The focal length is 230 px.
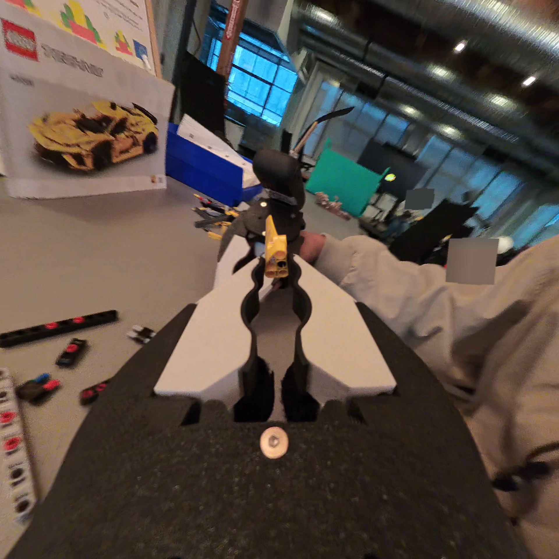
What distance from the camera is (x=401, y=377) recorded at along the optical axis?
2.64 inches

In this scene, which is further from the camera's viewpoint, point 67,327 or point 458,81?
point 458,81

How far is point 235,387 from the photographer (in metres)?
0.068

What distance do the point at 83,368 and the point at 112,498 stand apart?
0.177 meters

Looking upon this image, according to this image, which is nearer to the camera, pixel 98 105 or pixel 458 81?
pixel 98 105

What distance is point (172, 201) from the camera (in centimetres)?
48.9

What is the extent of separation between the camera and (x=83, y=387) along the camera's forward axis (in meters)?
0.164

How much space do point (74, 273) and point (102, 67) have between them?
0.291m

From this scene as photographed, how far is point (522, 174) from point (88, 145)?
24.416ft

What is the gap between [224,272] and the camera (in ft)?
0.870

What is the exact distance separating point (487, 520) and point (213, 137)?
0.828 meters

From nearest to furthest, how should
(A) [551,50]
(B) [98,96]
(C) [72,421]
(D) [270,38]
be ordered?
(C) [72,421] → (B) [98,96] → (A) [551,50] → (D) [270,38]

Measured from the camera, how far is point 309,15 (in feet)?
13.838

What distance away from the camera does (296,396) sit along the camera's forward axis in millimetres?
220

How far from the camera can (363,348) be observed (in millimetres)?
76

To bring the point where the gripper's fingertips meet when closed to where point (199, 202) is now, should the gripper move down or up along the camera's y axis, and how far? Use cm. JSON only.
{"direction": "up", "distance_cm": 16.4}

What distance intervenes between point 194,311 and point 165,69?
19.237ft

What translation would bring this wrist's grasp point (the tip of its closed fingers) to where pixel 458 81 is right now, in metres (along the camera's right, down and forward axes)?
(2.951, -3.249, 3.710)

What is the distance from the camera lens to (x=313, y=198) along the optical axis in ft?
4.410

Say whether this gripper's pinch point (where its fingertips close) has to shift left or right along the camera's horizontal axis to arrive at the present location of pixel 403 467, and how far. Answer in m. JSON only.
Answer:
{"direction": "right", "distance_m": 0.024}

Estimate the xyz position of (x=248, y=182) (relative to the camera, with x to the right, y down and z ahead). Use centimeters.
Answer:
(-8.9, -27.7, 66.6)

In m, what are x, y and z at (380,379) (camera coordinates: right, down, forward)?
(0.029, 0.028, 0.067)

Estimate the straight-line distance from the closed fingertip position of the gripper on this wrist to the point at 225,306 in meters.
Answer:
0.068

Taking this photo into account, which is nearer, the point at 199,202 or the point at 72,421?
the point at 72,421

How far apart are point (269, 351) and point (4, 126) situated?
0.382m

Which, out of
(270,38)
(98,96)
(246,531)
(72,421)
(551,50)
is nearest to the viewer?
(246,531)

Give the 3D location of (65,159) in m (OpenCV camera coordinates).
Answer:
(-0.291, -0.164, 0.319)
